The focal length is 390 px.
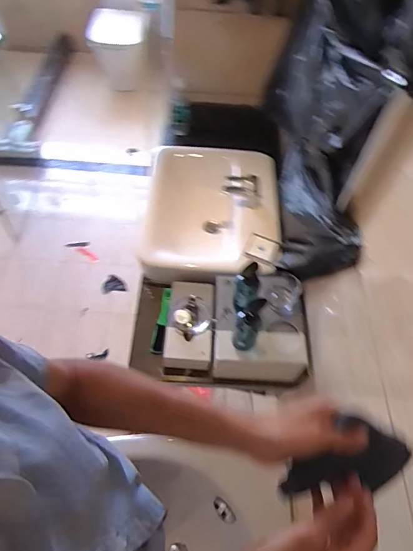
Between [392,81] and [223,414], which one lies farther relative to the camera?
[392,81]

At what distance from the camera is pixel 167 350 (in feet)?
3.456

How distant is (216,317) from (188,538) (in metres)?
0.863

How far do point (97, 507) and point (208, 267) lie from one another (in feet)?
3.054

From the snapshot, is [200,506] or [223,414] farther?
[200,506]

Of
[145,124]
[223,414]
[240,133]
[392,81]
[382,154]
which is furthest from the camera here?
[145,124]

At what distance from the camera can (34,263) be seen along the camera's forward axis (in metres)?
2.264

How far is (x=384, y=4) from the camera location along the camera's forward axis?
661 mm

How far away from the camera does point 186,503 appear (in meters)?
1.423

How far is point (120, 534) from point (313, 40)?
1001 millimetres

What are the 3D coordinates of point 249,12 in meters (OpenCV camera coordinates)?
(0.148, -0.911, 1.358)

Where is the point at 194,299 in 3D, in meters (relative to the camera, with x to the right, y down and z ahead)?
(-0.034, 0.068, 1.110)

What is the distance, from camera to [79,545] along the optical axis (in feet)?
0.897

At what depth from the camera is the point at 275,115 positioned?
130.6cm

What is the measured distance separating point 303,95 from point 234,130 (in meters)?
0.703

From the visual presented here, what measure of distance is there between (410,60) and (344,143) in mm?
204

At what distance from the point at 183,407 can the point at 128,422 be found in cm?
8.0

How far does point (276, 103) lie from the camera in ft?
4.146

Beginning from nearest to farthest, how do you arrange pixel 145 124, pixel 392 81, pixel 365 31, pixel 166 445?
pixel 392 81
pixel 365 31
pixel 166 445
pixel 145 124

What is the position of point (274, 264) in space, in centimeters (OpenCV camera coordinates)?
(20.2, -3.2, 116.1)

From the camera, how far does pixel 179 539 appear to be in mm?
1372

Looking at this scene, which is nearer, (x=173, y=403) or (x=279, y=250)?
(x=173, y=403)

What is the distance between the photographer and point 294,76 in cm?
103.4
